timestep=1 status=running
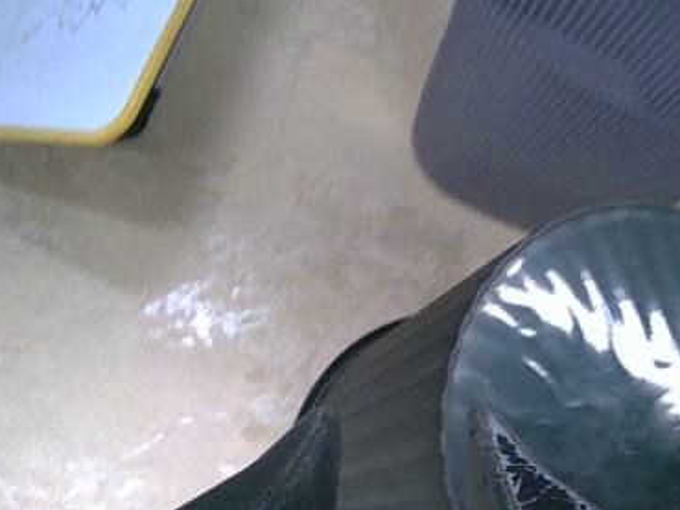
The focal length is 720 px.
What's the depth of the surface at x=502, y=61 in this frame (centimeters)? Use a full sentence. From the lens, the surface at x=502, y=61 is about 40.4 centimeters away.
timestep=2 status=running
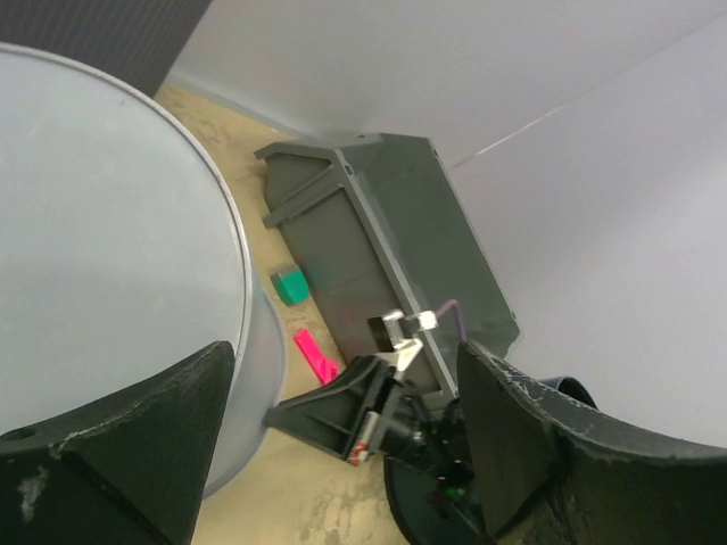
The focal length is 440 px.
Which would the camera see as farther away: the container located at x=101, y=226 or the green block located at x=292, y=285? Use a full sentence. For the container located at x=101, y=226 versus the green block located at x=292, y=285, the deeper object is the green block.
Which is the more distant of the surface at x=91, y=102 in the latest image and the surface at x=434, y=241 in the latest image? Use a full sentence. As for the surface at x=91, y=102 in the latest image and the surface at x=434, y=241 in the latest image, the farther away is the surface at x=434, y=241 in the latest image.
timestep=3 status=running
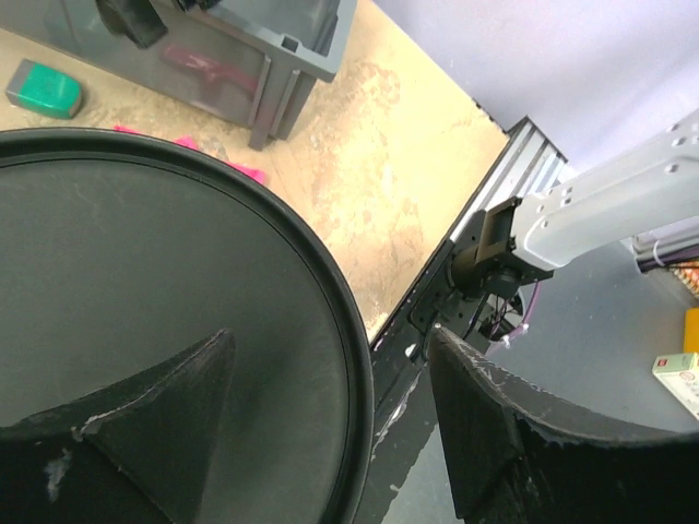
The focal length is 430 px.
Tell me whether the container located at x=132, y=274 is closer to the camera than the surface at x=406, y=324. yes
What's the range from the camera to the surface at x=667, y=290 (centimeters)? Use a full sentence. Looking through the camera, the surface at x=667, y=290 is about 70.3 centimeters away.
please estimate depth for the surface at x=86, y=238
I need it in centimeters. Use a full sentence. The distance between the lens and the surface at x=86, y=238 is 18.5 centimeters.
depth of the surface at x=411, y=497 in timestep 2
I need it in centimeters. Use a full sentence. From where the picture was taken, the surface at x=411, y=497 in timestep 2 is about 64.3 centimeters away.
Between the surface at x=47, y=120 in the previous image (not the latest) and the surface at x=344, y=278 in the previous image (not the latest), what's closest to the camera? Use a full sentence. Of the surface at x=47, y=120 in the previous image (not the latest) and the surface at x=344, y=278 in the previous image (not the latest), nearest the camera position is the surface at x=47, y=120 in the previous image (not the latest).
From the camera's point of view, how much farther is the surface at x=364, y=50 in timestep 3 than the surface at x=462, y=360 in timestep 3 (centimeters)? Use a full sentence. Subtracting the depth of the surface at x=462, y=360 in timestep 3 from that of the surface at x=364, y=50 in timestep 3 gives 48.1 centimeters.
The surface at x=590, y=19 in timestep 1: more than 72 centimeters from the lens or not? no
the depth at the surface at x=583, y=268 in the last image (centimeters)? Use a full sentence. From the look of it, the surface at x=583, y=268 in the last image is 64.0 centimeters from the camera.
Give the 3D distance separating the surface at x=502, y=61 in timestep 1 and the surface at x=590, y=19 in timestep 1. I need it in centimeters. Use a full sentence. The segment joining the surface at x=502, y=61 in timestep 1 and the surface at x=590, y=19 in timestep 1 has a length of 7.4 centimeters.
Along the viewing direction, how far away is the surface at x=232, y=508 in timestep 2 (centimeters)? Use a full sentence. The camera is separated from the surface at x=232, y=508 in timestep 2 by 47.2 centimeters.
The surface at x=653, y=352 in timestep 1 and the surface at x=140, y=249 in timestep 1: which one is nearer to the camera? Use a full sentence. From the camera's viewpoint, the closer of the surface at x=653, y=352 in timestep 1 and the surface at x=140, y=249 in timestep 1 is the surface at x=653, y=352 in timestep 1.
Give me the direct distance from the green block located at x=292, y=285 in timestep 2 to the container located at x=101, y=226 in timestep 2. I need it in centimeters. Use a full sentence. As the crow flies, the green block located at x=292, y=285 in timestep 2 to the container located at x=101, y=226 in timestep 2 is 41.5 centimeters.
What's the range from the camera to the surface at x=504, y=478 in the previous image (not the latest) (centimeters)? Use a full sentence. The z-distance from the camera to the surface at x=504, y=478 in the previous image (not the latest) is 9.8 centimeters.
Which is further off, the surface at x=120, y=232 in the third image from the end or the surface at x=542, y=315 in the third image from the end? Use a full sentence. Looking at the surface at x=120, y=232 in the third image from the end and the surface at x=542, y=315 in the third image from the end, the one further back is the surface at x=120, y=232 in the third image from the end.
